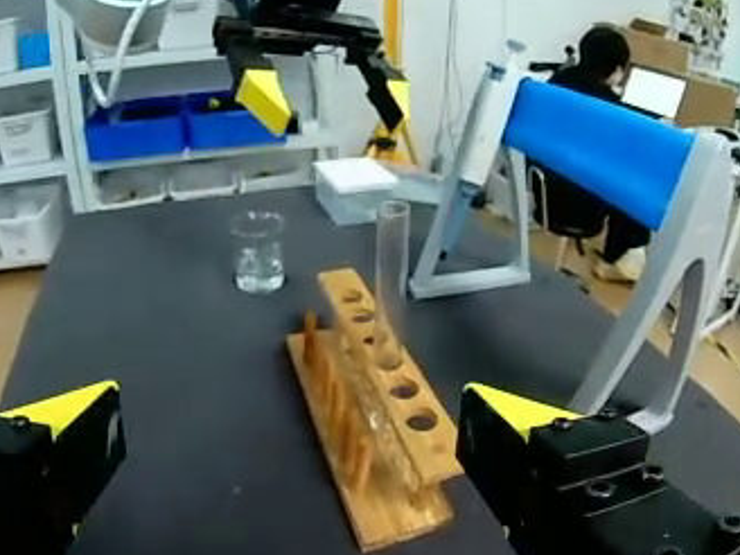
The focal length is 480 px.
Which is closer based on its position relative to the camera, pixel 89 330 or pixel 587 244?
pixel 89 330

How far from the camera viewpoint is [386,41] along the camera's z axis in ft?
6.098

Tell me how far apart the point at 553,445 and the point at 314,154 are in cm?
255.1

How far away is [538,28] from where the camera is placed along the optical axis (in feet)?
8.969

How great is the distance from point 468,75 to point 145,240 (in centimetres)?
252.6

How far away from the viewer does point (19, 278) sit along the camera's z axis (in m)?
1.807

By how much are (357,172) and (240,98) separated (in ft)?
1.612

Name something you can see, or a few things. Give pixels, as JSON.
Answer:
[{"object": "rack", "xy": [373, 420]}]

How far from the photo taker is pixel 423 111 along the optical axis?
2.679m

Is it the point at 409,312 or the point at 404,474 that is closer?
the point at 404,474

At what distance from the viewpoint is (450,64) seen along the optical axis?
2599mm

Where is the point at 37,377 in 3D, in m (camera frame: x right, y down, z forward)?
(-0.329, 0.113, 0.390)

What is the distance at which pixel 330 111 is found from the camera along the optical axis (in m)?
2.361

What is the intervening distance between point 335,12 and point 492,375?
0.361 metres

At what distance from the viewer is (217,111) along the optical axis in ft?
6.240

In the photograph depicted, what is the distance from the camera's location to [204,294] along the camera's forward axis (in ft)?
1.829

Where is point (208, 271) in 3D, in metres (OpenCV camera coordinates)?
(-0.211, -0.005, 0.601)

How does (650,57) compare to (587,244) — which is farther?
(650,57)
